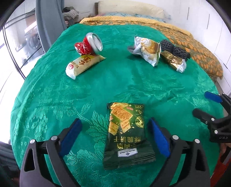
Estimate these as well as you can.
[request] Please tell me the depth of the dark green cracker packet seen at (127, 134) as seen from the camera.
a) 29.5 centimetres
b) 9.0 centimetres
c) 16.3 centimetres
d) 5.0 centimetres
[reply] b)
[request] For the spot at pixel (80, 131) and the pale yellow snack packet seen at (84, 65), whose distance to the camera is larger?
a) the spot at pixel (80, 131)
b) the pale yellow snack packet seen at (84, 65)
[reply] b)
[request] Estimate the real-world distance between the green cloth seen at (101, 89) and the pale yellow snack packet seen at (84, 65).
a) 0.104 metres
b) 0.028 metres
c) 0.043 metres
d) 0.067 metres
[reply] d)
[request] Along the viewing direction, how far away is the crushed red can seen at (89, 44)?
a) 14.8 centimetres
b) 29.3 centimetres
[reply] a)
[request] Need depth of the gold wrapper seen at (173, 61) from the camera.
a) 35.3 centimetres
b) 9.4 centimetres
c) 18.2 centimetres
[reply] c)
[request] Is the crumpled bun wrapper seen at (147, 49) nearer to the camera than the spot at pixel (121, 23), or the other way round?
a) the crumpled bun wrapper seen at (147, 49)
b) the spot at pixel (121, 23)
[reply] a)
